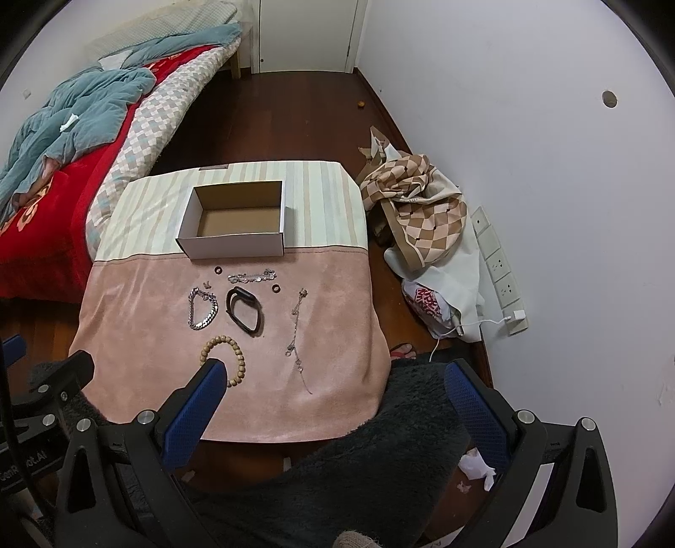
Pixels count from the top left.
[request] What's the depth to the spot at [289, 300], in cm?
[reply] around 40.5 centimetres
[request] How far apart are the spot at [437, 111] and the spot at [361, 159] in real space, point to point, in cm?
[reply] around 47.7 centimetres
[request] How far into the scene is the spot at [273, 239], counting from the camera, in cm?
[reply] around 38.8 centimetres
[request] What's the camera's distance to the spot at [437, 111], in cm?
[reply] around 87.8 centimetres
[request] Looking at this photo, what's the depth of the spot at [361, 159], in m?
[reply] around 1.226 metres
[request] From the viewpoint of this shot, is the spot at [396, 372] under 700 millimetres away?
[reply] yep
